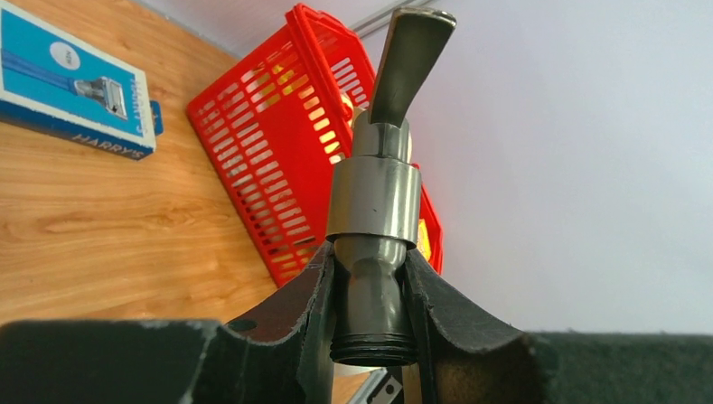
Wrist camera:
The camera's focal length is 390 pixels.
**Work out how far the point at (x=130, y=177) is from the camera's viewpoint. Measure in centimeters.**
47 centimeters.

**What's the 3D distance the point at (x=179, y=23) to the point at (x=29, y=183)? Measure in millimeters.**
My estimate is 423 millimeters.

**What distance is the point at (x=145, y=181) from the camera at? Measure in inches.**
Maybe 19 inches.

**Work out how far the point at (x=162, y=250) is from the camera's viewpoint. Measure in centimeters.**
Close to 47 centimeters.

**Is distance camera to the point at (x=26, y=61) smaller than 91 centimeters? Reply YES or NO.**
YES

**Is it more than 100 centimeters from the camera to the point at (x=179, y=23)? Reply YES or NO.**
NO

